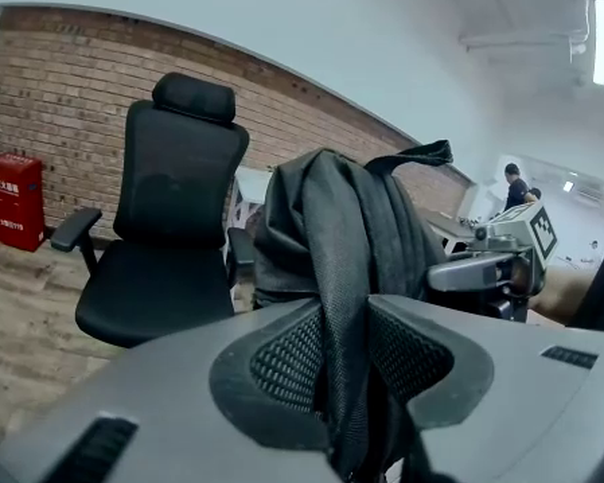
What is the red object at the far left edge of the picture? A red box with white writing
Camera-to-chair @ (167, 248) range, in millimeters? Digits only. 871
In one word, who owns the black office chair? Unknown
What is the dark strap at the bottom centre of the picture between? The dark strap is between the two jaws of the gripper.
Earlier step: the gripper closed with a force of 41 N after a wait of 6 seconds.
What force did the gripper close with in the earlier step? 41 N
